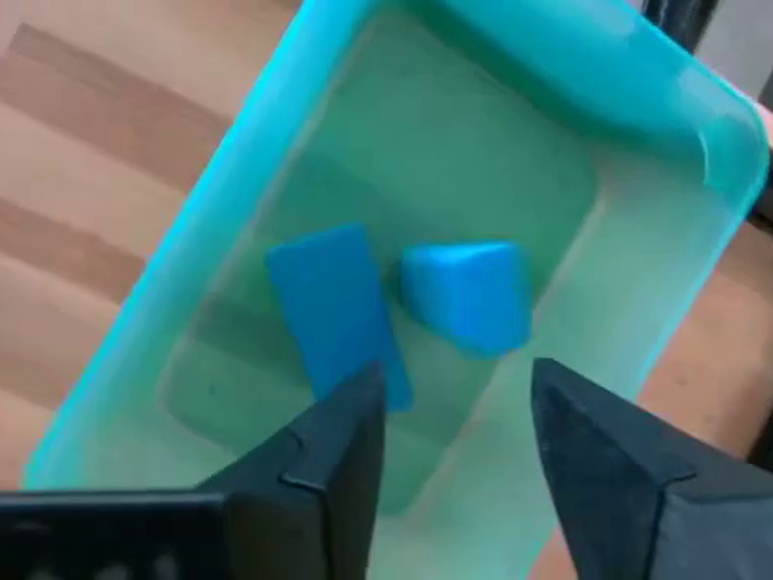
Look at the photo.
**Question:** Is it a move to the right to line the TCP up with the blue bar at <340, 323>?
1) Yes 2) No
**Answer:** 2

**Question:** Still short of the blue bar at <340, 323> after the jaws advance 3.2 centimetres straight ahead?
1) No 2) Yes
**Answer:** 2

